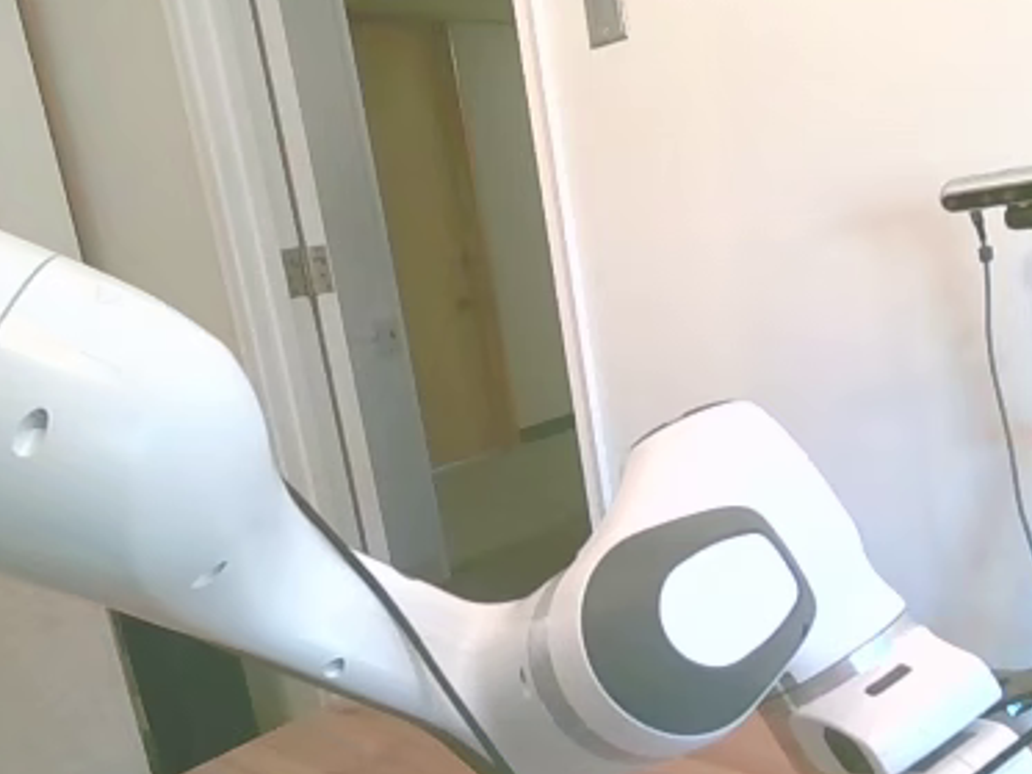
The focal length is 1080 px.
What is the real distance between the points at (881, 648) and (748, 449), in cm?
10.5
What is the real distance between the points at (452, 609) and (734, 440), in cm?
15.4
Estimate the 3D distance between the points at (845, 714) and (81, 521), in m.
0.297
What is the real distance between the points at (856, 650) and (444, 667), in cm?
18.6
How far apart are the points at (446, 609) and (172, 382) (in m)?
0.188
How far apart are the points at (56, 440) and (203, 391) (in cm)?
4.9
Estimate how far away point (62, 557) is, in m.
0.349
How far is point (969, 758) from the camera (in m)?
0.425
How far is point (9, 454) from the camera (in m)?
0.325
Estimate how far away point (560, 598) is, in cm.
43.3
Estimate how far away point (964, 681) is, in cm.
43.4
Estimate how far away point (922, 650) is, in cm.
47.0
